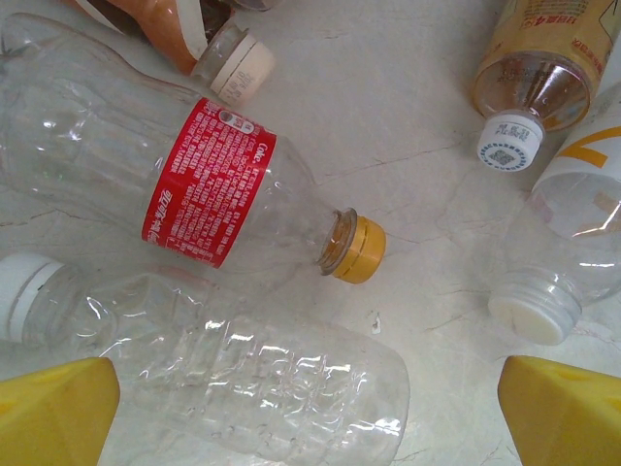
Adding atmospheric haze in post, where far objects fade toward gray, which of the amber bottle @ (529, 59) or the red-label bottle @ (208, 180) would keep more of its original color?

the red-label bottle

If a robot cleared objects in order of distance from the camera, nearest first, would the red-label bottle @ (208, 180) be cleared before the amber bottle @ (529, 59)?

yes

If you swept your eyes up from the bottom edge of the picture, which of the amber bottle @ (529, 59) or the red-label bottle @ (208, 180) would you come to first?

the red-label bottle

A tight bounding box around the white-label bottle @ (582, 214) must grow to also include the red-label bottle @ (208, 180). Which side edge has to be pushed outward, the left or right one?

left

Which way, rightward or leftward in the camera's view, must the amber bottle @ (529, 59) be slid to knock into the orange-brown bottle @ (183, 29)?

leftward

To get the amber bottle @ (529, 59) sliding away from the orange-brown bottle @ (183, 29), which side of it do I hit, right or left, camera view?

left

